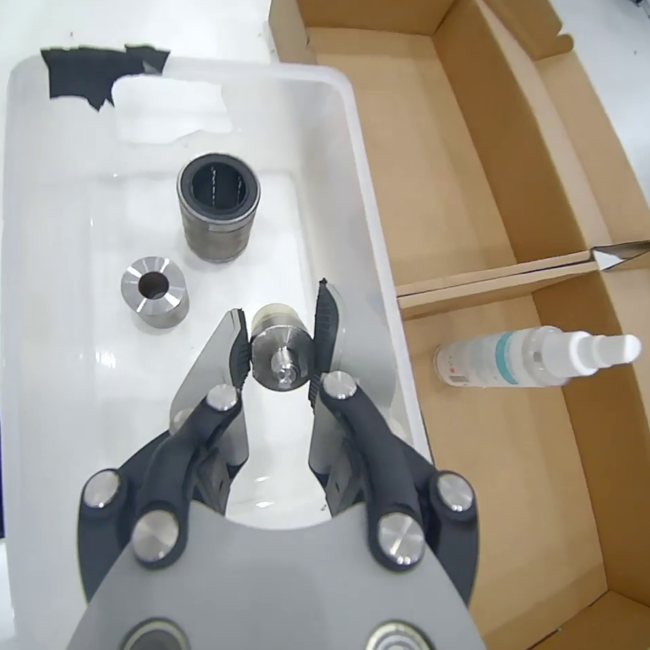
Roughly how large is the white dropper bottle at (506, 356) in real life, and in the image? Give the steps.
Real span ≈ 13.6 cm
Edges: (434, 356), (637, 356)
Span in the image = 637 − 434 = 203 px
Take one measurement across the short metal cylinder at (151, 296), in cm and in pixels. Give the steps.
Real span ≈ 3.8 cm
Edges: (135, 313), (179, 268)
Span in the image = √((179 − 135)² + (313 − 268)²) = 63 px
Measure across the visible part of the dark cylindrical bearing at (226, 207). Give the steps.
Real span ≈ 4.5 cm
Edges: (180, 207), (256, 207)
Span in the image = 256 − 180 = 76 px
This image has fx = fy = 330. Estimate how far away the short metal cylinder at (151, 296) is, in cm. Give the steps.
Distance from the camera = focal length × real span / span in the image = 330 × 3.8 / 63 = 19.9 cm
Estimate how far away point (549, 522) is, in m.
0.277
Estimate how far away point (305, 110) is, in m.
0.228
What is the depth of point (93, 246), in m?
0.244
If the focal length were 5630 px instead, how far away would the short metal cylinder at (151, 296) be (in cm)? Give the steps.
Distance from the camera = focal length × real span / span in the image = 5630 × 3.8 / 63 = 339.6 cm
